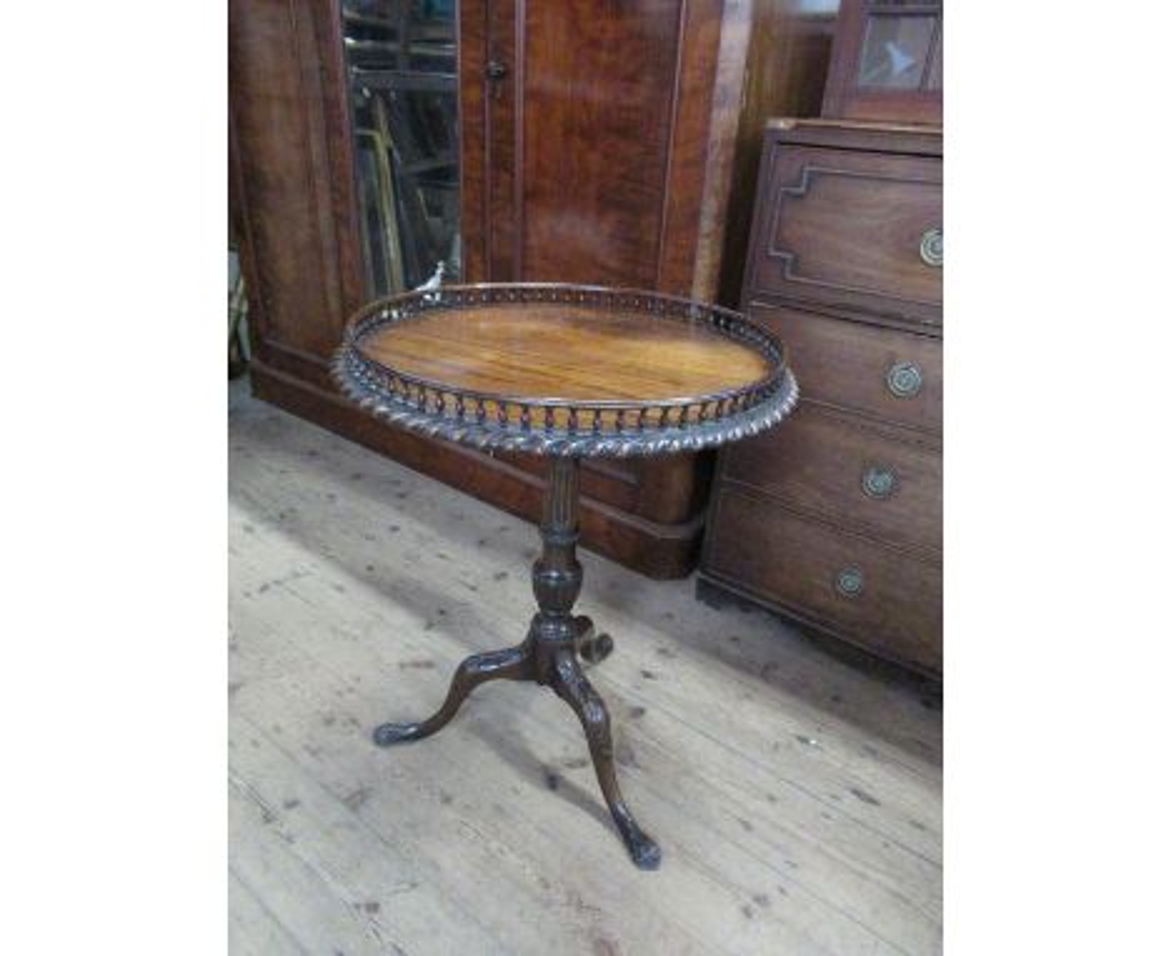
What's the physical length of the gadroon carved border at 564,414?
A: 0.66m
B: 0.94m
A
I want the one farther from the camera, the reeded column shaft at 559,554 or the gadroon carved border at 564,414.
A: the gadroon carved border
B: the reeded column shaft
B
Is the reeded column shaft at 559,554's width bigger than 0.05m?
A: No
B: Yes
B
